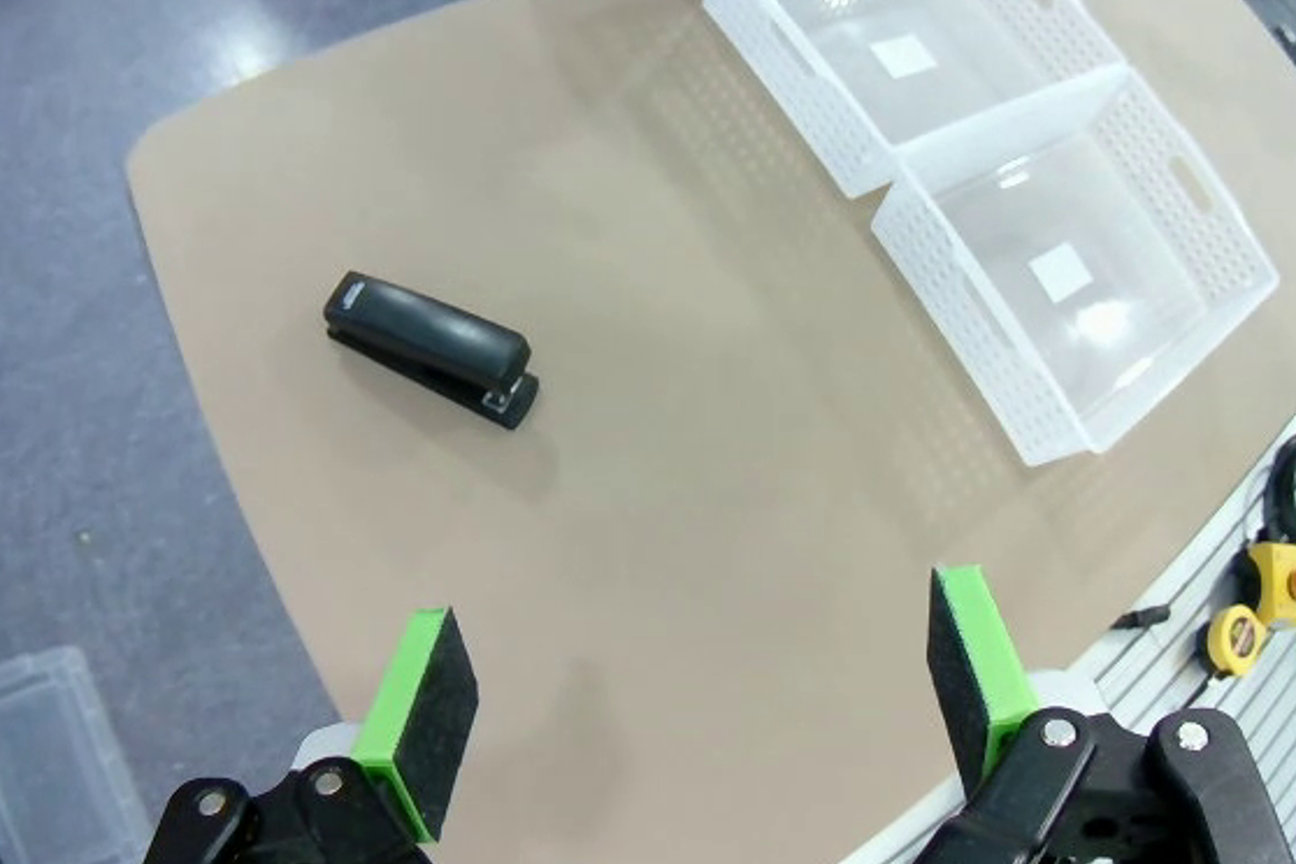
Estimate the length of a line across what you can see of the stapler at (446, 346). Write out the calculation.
Real size ≈ 12.1 cm
Edges: (336, 289), (535, 393)
Size in the image = √((535 - 336)² + (393 - 289)²) = 225 px
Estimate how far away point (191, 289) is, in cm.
45.0
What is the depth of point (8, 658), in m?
1.10
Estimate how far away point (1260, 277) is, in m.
0.53
